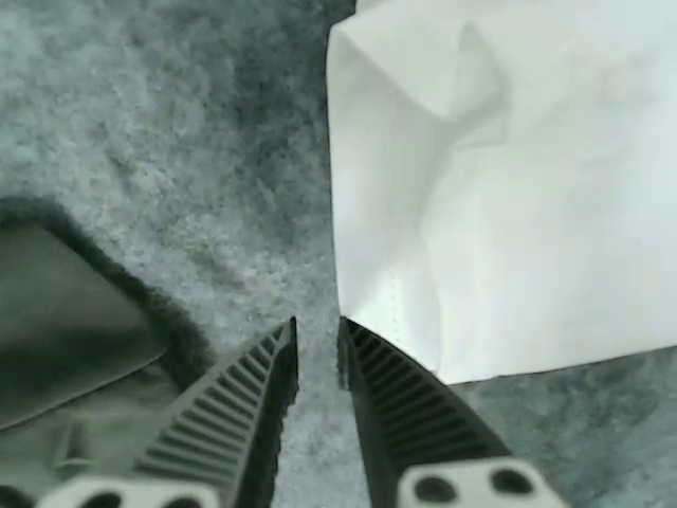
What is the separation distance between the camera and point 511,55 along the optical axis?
0.378ft

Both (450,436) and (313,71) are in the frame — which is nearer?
(450,436)

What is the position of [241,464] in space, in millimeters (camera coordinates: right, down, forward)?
(-16, 35, 81)

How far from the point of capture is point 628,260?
5.99 inches

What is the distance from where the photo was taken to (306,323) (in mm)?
151

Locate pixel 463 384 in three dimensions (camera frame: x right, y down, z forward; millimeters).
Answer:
(46, 47, 174)

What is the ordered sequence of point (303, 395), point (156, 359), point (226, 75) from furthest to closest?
point (303, 395), point (156, 359), point (226, 75)

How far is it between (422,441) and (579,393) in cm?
12.5

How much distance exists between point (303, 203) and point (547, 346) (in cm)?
10.2

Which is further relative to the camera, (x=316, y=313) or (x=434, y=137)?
(x=316, y=313)

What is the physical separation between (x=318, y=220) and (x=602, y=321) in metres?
0.11

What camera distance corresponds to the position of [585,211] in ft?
0.46

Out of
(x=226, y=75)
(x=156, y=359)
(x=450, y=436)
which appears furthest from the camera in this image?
(x=156, y=359)

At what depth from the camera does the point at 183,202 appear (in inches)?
4.90

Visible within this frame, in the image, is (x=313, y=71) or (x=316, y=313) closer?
(x=313, y=71)

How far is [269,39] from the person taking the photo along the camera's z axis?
107 mm

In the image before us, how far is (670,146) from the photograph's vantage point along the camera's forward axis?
0.13 m

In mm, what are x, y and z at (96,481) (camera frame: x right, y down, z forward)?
(-37, 35, 73)

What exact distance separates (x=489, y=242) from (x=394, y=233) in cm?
3.0

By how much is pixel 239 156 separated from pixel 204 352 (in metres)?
0.07

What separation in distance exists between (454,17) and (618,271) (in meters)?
0.10

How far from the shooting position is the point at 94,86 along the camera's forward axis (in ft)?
0.35

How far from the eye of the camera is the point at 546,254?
0.483 feet
